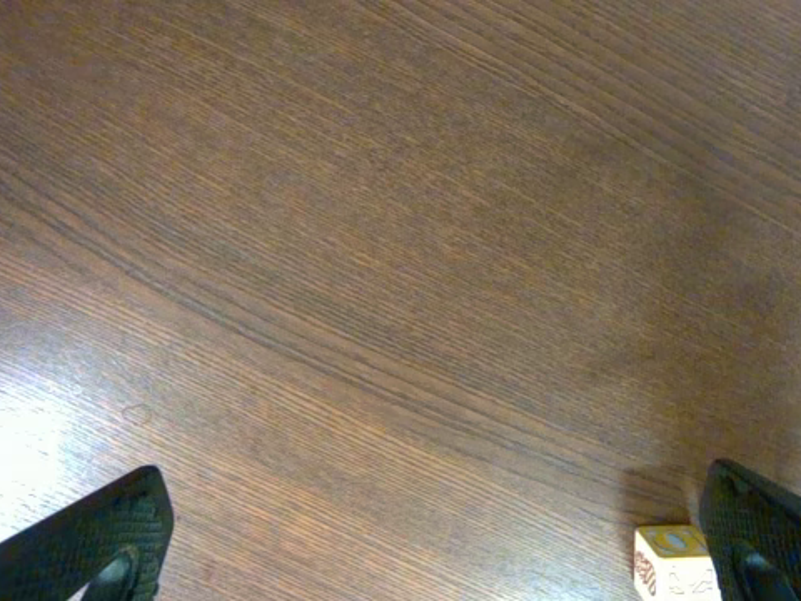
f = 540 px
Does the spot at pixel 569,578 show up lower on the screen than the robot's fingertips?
yes
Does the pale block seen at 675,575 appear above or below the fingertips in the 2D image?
below
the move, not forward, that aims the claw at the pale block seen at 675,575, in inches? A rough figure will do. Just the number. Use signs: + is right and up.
(4, -6)
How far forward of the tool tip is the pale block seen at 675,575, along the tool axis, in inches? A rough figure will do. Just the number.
4
